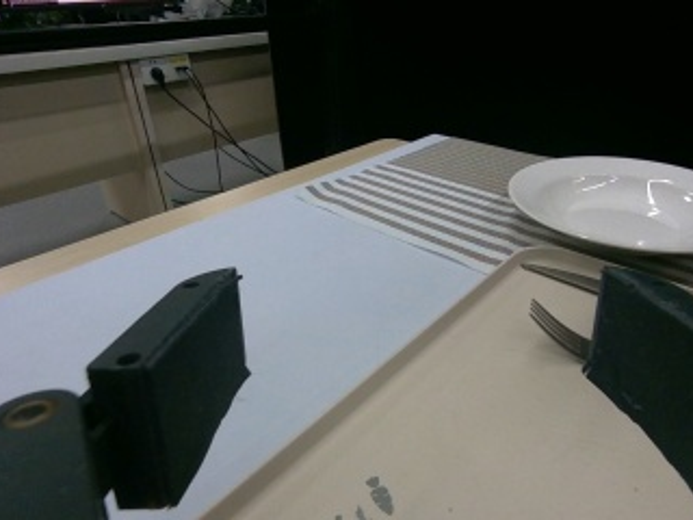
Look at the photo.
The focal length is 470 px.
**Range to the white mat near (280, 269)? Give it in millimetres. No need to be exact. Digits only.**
392

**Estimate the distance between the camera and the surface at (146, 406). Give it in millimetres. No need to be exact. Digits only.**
66

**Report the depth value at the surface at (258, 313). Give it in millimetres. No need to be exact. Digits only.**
341

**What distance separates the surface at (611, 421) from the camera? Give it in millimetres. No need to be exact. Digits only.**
236

